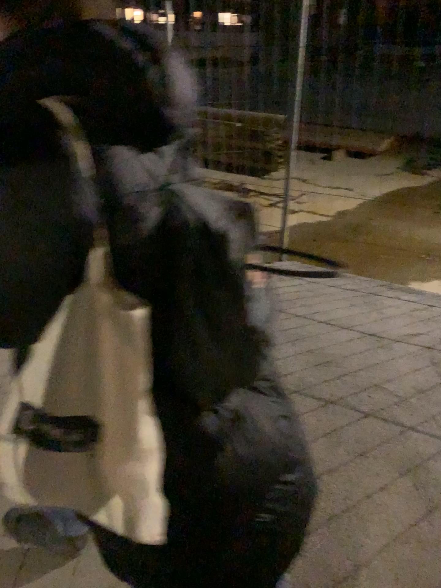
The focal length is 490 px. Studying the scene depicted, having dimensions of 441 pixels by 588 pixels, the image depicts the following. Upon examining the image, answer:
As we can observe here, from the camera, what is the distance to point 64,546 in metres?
1.47

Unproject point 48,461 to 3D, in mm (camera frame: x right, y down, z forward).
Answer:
(-264, 268, 752)

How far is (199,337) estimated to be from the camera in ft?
2.74

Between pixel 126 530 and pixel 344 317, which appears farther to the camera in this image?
pixel 344 317

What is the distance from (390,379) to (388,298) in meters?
0.82

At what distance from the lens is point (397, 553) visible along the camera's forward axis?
146cm

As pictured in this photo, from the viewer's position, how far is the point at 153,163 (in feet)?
2.48

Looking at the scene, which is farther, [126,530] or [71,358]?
[126,530]

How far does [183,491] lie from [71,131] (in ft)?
2.08

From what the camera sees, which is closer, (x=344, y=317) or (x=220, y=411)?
(x=220, y=411)

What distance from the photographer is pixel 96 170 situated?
0.69 m

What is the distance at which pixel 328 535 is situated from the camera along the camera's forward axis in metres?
1.52

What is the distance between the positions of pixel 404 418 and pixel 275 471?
3.98 feet

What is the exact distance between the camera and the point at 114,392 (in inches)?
28.4

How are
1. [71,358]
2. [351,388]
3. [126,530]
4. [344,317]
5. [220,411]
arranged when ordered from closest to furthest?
[71,358], [126,530], [220,411], [351,388], [344,317]

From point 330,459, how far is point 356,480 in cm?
12

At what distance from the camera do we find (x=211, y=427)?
35.6 inches

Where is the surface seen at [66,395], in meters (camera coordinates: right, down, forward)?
(-0.23, 0.16, 0.73)

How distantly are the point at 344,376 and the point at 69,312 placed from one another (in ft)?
5.81

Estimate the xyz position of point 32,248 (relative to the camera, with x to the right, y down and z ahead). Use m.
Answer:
(-0.25, -0.05, 0.66)

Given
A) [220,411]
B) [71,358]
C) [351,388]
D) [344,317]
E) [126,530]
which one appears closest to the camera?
[71,358]

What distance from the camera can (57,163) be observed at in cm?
65

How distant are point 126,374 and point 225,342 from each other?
0.66ft
